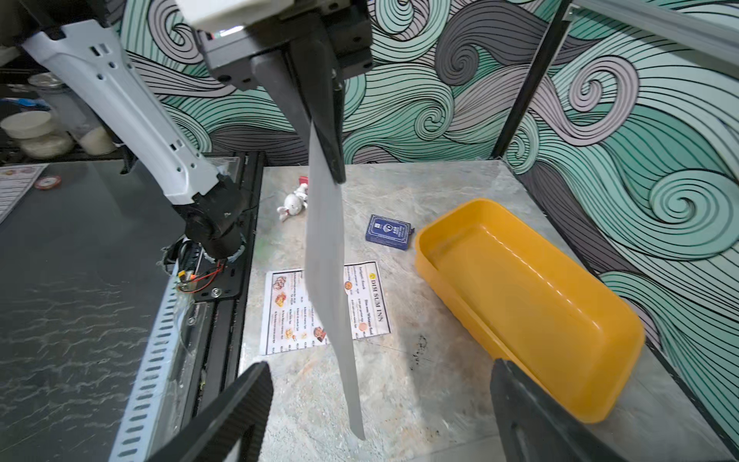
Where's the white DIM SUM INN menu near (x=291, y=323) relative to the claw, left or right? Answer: left
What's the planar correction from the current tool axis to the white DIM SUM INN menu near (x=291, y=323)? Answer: left: 14.5 cm; down: 23.7 cm
